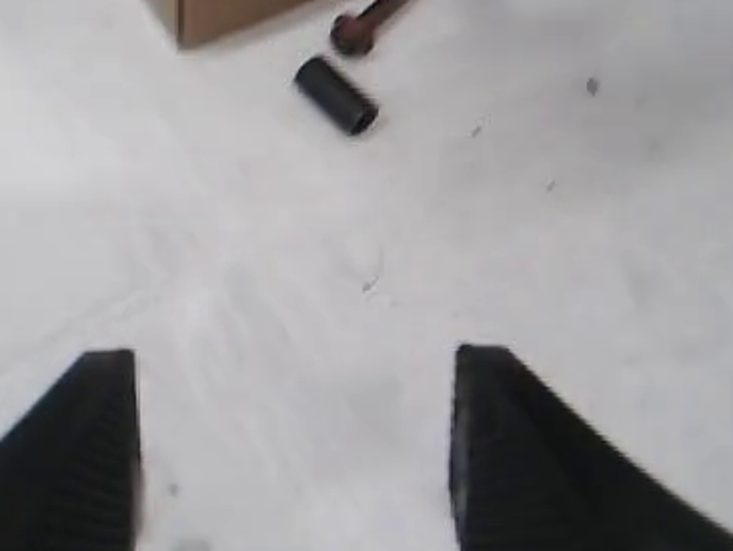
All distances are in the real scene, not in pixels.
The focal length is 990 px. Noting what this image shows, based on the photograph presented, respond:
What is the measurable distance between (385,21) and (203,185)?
0.384 feet

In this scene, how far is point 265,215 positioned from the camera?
0.377 meters

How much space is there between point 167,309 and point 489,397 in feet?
0.865

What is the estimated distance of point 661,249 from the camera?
0.397 m

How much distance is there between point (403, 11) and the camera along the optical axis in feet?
1.420

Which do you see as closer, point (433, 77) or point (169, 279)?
point (169, 279)

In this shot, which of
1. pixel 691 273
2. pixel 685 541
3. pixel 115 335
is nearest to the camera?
pixel 685 541

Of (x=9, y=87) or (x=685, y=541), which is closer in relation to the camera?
(x=685, y=541)

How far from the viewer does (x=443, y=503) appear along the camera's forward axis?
0.341 metres

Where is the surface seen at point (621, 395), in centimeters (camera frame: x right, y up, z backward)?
(8.9, -4.1, -36.7)

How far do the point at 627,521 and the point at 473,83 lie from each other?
0.353m

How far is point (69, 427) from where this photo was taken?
9.5 centimetres

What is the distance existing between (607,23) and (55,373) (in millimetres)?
283

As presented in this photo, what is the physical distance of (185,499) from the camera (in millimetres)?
328

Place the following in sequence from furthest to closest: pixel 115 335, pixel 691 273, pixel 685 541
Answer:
pixel 691 273 → pixel 115 335 → pixel 685 541

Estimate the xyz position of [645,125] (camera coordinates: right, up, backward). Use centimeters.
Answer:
(11.7, 6.4, -42.4)

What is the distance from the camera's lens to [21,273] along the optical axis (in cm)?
35.1

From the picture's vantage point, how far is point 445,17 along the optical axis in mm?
435

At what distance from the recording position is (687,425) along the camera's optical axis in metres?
0.366

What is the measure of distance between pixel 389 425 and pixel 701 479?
106 mm

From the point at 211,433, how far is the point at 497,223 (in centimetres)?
13.7

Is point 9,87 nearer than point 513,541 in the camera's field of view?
No

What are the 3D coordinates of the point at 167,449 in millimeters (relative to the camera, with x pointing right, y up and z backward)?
(-66, -57, -333)
